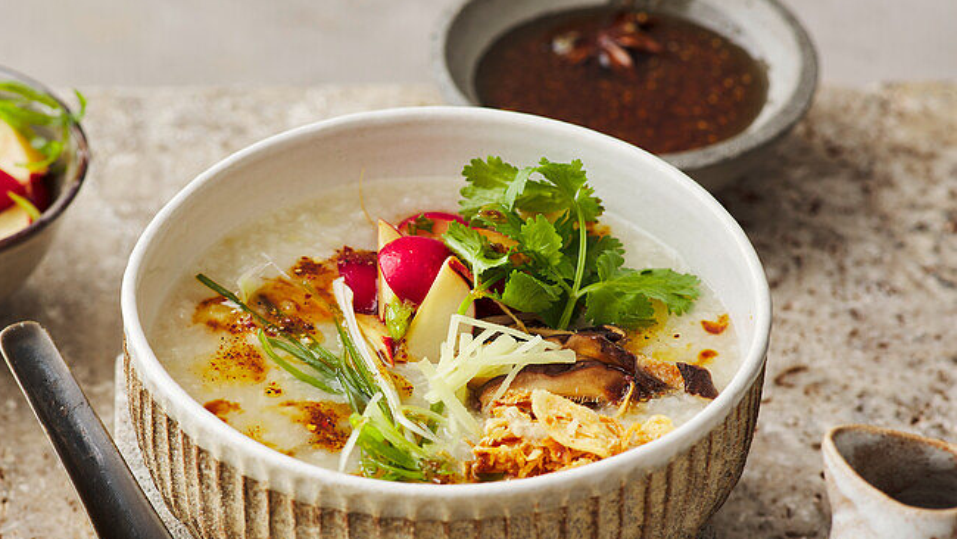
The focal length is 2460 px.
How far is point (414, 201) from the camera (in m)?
0.610
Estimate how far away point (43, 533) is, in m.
0.623
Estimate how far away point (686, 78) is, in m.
0.763
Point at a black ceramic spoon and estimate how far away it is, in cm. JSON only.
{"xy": [139, 533], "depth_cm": 56.5}
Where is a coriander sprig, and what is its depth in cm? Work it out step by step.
Position in the image: (555, 251)
Endpoints: (461, 192), (682, 312)
Size in pixels = √((682 - 461)² + (312 - 192)²) = 251 px
Real size ≈ 5.8 cm
Distance = focal length · real size / size in pixels = 2460 · 5.8 / 251 = 56.8 cm
